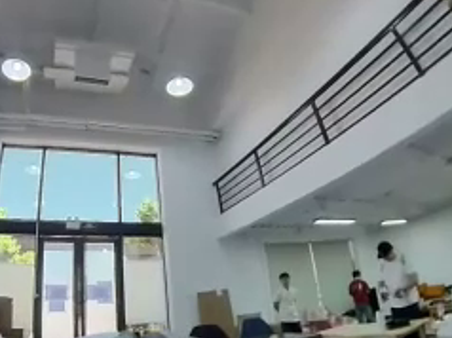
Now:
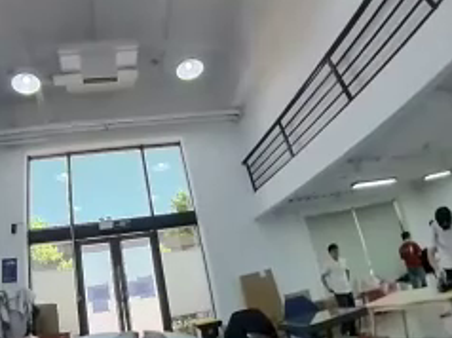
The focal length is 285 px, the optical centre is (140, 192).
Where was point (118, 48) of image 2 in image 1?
[115, 52]
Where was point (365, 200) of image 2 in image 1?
[323, 236]
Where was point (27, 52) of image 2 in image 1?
[21, 38]
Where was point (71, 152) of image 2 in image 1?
[47, 146]
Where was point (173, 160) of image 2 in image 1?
[146, 171]
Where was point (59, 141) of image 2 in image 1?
[38, 133]
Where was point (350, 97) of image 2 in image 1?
[327, 140]
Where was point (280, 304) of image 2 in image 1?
[234, 324]
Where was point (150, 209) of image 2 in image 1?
[119, 216]
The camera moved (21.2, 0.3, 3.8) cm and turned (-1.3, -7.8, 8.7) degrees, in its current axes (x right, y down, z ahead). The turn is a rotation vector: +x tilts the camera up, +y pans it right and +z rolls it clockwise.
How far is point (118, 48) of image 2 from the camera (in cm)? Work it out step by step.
Same point in image 1: (115, 52)
Lens distortion: too large to triangulate
Depth by eye ≈ 469.2 cm
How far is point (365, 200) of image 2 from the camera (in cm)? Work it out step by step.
Same point in image 1: (323, 236)
Lens distortion: too large to triangulate
Depth by eye ≈ 583.2 cm
